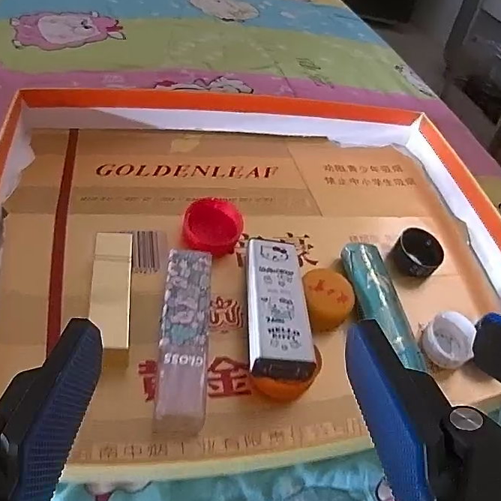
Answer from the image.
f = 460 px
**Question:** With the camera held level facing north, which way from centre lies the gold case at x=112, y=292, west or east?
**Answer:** west

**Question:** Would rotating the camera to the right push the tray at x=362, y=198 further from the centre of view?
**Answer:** no

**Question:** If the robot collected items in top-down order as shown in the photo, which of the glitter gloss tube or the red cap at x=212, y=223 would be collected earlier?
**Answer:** the red cap

